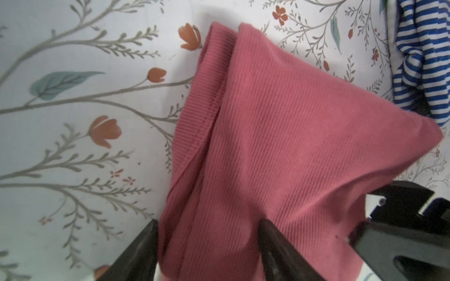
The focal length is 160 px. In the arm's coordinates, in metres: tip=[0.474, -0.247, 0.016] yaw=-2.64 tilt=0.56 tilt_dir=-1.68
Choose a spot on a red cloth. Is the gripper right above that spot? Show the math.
Red cloth: pixel (288, 142)
Spot straight below the gripper: (212, 230)
Error right in the picture ≈ 0.045 m
Error up in the picture ≈ 0.048 m
Picture right, in the arm's axes = (cos(yaw), sin(yaw)) = (cos(-2.64), sin(-2.64)) = (-0.877, -0.481)
Picture up, in the arm's axes = (-sin(yaw), cos(yaw)) = (0.481, -0.877)
Move = error right * picture right + error up * picture up = 0.045 * (-0.877, -0.481) + 0.048 * (0.481, -0.877) = (-0.016, -0.064) m
Goal = tip + move = (0.474, -0.247) + (-0.016, -0.064) = (0.458, -0.311) m
Length of the move = sqrt((-0.016)^2 + (-0.064)^2) = 0.066 m
Lined up (within 0.02 m)? 0.066 >= 0.02, so no
